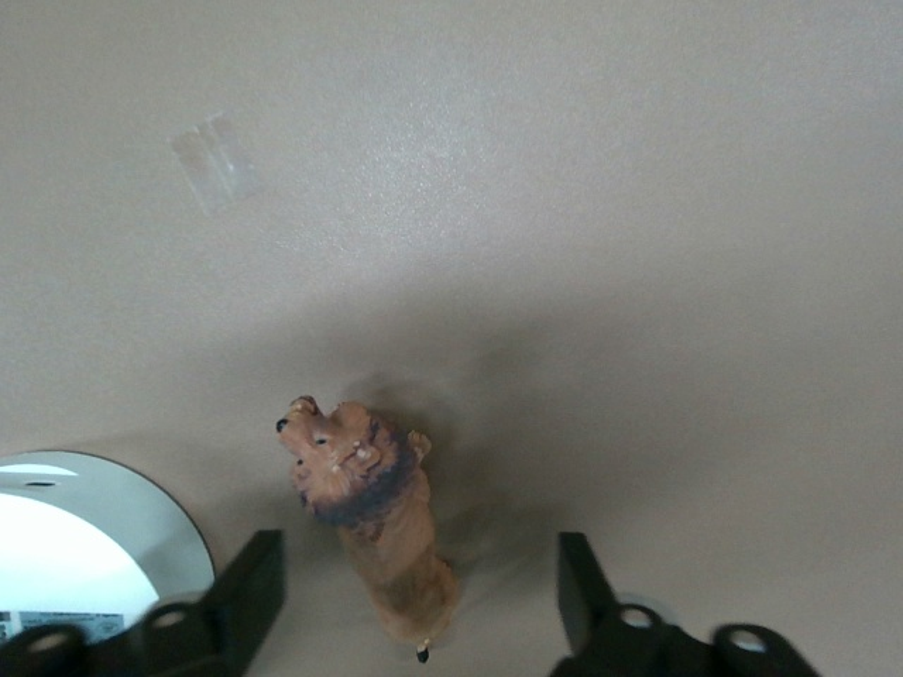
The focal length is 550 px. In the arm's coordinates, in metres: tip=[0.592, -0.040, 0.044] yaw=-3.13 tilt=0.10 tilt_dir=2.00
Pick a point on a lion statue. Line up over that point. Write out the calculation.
Lion statue: pixel (371, 521)
Where the gripper would land: (421, 543)
Offset right in the image ≈ -0.013 m
Offset up in the image ≈ 0.015 m
Image right, in the arm's axes = (cos(yaw), sin(yaw)) = (cos(-3.13), sin(-3.13)) = (-1.000, -0.012)
Image up, in the arm's axes = (-sin(yaw), cos(yaw)) = (0.012, -1.000)
Move = offset right · image right + offset up · image up = -0.013 · (-1.000, -0.012) + 0.015 · (0.012, -1.000) = (0.013, -0.015) m
Target = tip + move = (0.592, -0.040) + (0.013, -0.015) = (0.605, -0.055) m
Distance to move = √(0.013² + (-0.015)²) = 0.01985 m
Already lined up (within 0.02 m)? 0.01985 < 0.02, so yes
